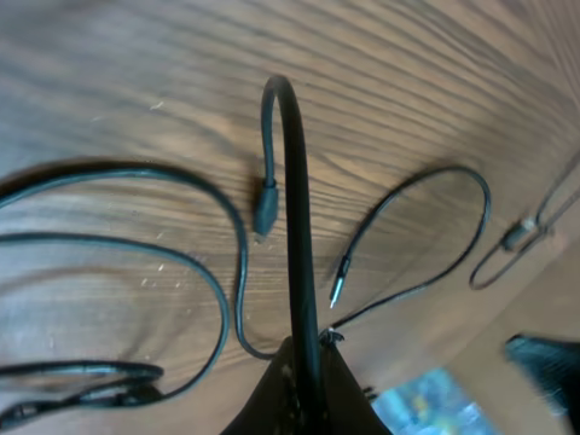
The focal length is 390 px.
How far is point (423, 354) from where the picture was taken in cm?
71.8

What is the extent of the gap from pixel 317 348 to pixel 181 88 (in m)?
0.107

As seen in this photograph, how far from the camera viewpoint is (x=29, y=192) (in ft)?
0.459

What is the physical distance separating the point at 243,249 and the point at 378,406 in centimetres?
107.4

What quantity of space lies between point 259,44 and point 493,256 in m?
0.490

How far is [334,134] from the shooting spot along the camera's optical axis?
0.655 feet

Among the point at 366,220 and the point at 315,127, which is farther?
the point at 366,220

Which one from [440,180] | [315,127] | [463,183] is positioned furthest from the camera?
[463,183]

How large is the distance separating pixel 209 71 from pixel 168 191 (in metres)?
0.054

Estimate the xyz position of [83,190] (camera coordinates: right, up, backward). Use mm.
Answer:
(-76, 10, -150)

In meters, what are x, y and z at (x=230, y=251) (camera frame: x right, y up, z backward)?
(-0.033, -0.019, -0.219)

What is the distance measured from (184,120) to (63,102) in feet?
0.131

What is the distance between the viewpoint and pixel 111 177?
5.98 inches

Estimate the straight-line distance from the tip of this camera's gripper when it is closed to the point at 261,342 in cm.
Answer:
23.3

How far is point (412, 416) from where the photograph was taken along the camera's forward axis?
1.050m

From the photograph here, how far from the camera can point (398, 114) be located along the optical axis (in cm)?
21.4

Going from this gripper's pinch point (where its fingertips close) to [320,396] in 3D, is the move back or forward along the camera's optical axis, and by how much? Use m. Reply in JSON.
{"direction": "back", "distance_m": 0.030}

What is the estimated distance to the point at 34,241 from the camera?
6.05 inches

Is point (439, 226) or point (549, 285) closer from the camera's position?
point (439, 226)

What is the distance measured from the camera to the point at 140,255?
186 mm

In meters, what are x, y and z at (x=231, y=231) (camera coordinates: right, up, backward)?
(-0.030, -0.007, -0.209)

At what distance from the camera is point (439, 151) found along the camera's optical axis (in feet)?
0.868

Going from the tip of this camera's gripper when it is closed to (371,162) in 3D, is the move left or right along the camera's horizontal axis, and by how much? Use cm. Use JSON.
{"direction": "right", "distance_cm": 4.4}

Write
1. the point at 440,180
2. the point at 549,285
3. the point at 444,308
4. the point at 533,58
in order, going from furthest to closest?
the point at 549,285 → the point at 444,308 → the point at 440,180 → the point at 533,58

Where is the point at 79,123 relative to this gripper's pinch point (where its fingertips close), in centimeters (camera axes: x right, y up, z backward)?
(-7.4, 6.5, -3.8)

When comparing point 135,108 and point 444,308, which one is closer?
point 135,108

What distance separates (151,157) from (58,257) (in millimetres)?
57
